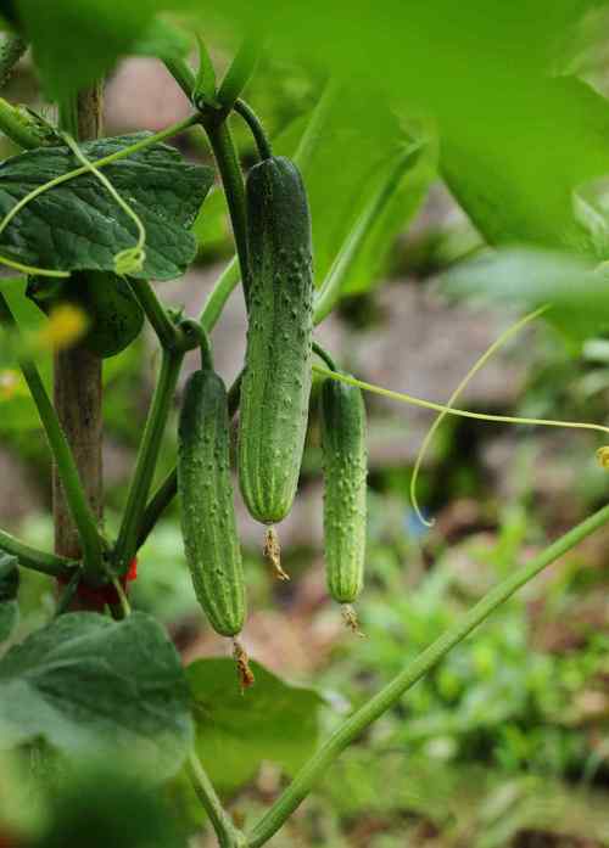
If I'm looking through this camera, how far away is the cucumber at [275, 340]? Roughly is fine.

23 inches.

If I'm looking through this camera, how far away is the cucumber stem at [213, 806]? Roughly is fine.

24 inches.

If I'm looking through this camera, how far away is the curly tendril at [130, 253]? Roughly is fine.

21 inches.

If I'm looking through this camera, how far away is the surface at [93, 100]? Roughly is fine.

25 inches.

If I'm looking through this camera, how far away is the surface at [56, 196]? Roughly is fine.

22 inches.

If I'm looking through this camera, how far away is the surface at [207, 677]? Roughly is fine.

28 inches.

Tell me the distance between the camera and the surface at [324, 39]. Roughly is fine.

12 inches.

